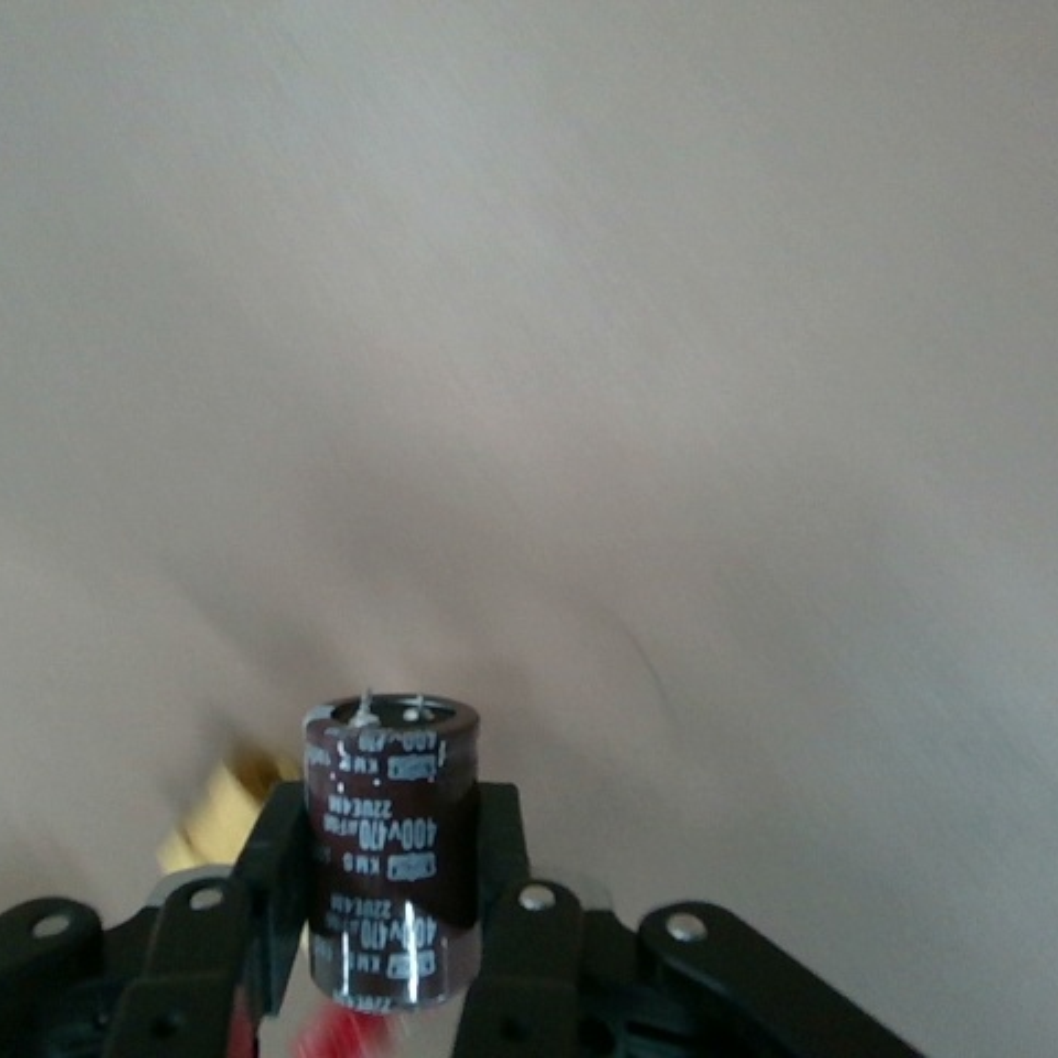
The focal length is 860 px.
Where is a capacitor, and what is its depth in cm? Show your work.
Position in the image: (391, 759)
Opposite edges: (390, 695), (393, 1008)
Size in the image = sqrt((393 - 390)^2 + (1008 - 695)^2) = 313 px
True size ≈ 5.0 cm
Distance from the camera = focal length * true size / size in the image = 860 * 5.0 / 313 = 13.7 cm
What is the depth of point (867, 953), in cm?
21.0
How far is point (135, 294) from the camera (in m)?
0.213
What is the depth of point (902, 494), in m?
0.192
